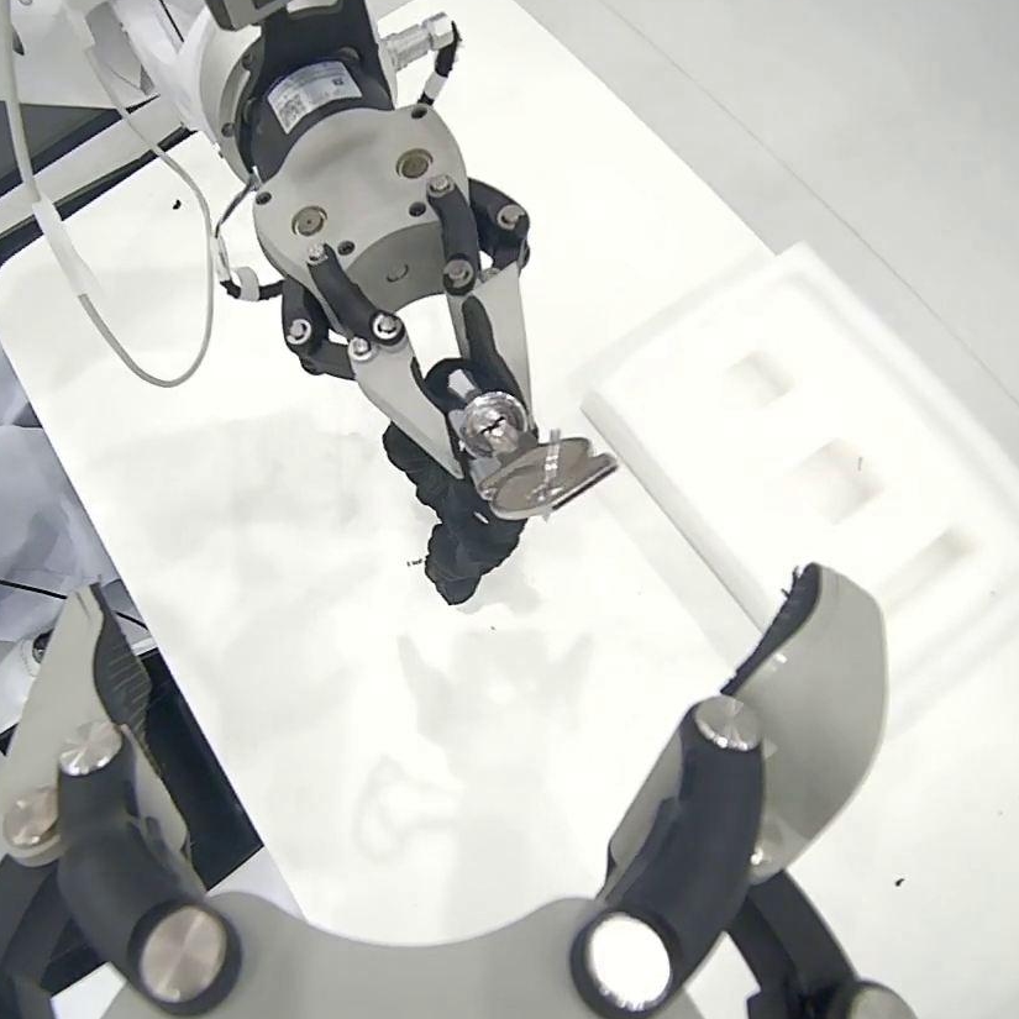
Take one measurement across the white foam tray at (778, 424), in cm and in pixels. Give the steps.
Real size ≈ 31.7 cm
Edges: (683, 311), (982, 657)
Size in pixels = √((982 − 683)² + (657 − 311)²) = 457 px
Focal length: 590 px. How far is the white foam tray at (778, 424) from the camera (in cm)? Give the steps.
Distance from the camera = focal length × real size / size in pixels = 590 × 31.7 / 457 = 40.9 cm
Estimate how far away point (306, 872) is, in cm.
43.1
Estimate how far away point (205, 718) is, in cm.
46.1
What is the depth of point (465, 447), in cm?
17.6
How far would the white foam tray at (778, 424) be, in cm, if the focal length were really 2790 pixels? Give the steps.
Distance from the camera = focal length × real size / size in pixels = 2790 × 31.7 / 457 = 193.5 cm
